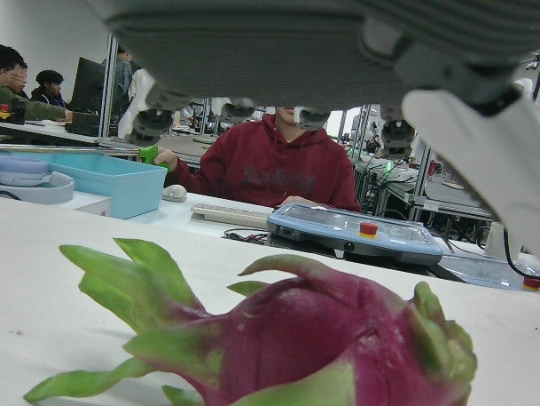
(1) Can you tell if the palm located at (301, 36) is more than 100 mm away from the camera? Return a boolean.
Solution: false
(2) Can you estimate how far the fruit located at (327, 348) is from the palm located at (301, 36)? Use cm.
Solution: About 12.7 cm.
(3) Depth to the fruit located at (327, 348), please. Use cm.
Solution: It's 16.6 cm away.
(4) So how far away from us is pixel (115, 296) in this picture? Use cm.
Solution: Maybe 23.7 cm.
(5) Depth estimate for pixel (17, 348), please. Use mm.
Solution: 272 mm, roughly.
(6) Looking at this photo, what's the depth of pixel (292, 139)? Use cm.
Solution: 149.3 cm, roughly.
